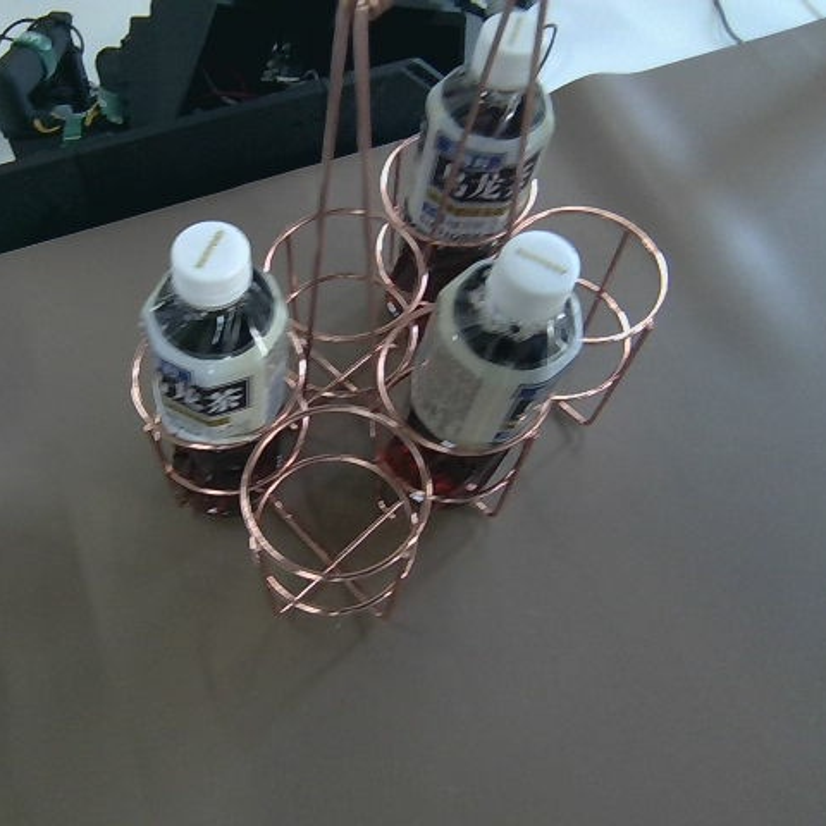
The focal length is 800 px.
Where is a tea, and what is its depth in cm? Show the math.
Position in the image: (210, 376)
Edge pixels: (154, 376), (288, 357)
Size in pixels = √((288 − 154)² + (376 − 357)²) = 135 px
True size ≈ 6.3 cm
Depth = focal length × true size / size in pixels = 800 × 6.3 / 135 = 37.3 cm
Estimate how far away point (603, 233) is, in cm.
56.3
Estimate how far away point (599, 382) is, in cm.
51.2
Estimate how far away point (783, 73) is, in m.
0.62
